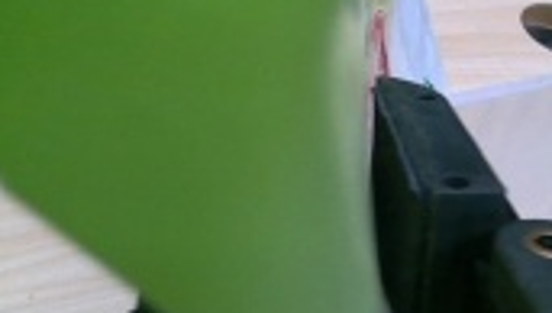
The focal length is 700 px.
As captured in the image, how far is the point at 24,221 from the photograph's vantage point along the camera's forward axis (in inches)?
10.31

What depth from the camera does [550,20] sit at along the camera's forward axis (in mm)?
398

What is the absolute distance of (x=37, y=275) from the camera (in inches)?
9.77

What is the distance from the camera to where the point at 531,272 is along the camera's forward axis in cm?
7.0

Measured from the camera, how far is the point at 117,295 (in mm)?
247
